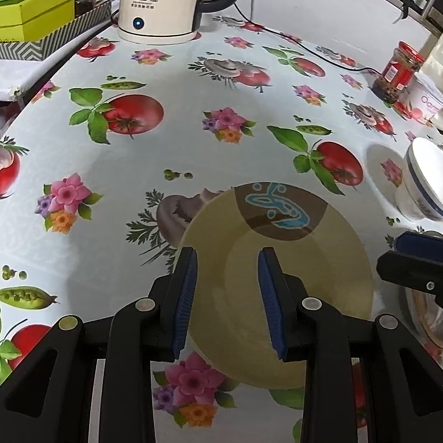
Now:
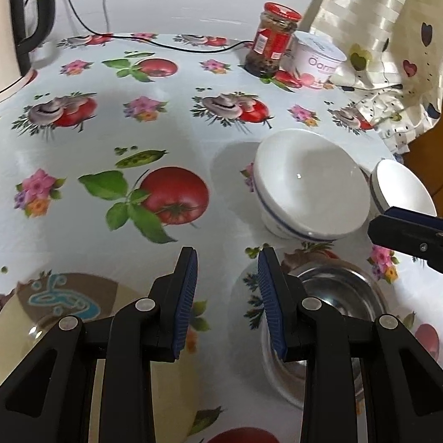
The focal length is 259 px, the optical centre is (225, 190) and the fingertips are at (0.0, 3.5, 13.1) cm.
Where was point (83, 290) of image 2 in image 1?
[297, 201]
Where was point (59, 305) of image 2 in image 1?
[274, 209]
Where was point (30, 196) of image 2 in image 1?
[221, 125]
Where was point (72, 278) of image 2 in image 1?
[290, 189]
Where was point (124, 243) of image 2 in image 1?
[308, 185]
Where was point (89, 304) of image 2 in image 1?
[301, 214]
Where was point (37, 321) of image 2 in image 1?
[247, 219]
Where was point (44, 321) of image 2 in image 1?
[255, 220]
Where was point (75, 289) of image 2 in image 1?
[291, 199]
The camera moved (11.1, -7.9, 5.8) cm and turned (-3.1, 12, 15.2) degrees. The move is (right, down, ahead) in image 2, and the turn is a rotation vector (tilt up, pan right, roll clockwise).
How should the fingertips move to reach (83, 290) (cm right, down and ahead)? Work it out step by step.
Match in image 1: (297, 201)
Lens distortion: too large to triangulate
Depth ≈ 14.6 cm
Right of the camera ≈ -9.6 cm
Down from the camera ≈ 6.7 cm
Offset = (right, down, depth) - fingertips = (-9.6, 6.7, 14.6) - (0.0, 3.5, 13.1) = (-9.6, 3.2, 1.5) cm
If I closed now, would that point be between the fingertips? no
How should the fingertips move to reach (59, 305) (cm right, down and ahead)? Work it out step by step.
Match in image 1: (274, 209)
Lens distortion: too large to triangulate
Depth ≈ 13.7 cm
Right of the camera ≈ -11.3 cm
Down from the camera ≈ 7.9 cm
Offset = (right, down, depth) - fingertips = (-11.3, 7.9, 13.7) - (0.0, 3.5, 13.1) = (-11.3, 4.4, 0.6) cm
If I closed now, would that point be between the fingertips? no
